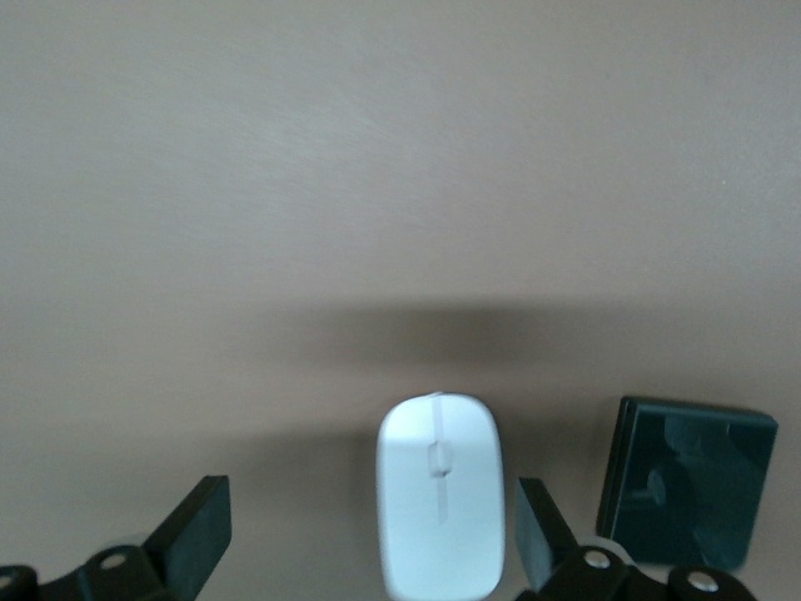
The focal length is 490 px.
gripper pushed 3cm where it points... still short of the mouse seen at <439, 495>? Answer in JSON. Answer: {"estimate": true}
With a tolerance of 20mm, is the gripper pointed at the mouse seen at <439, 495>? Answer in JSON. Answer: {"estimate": false}
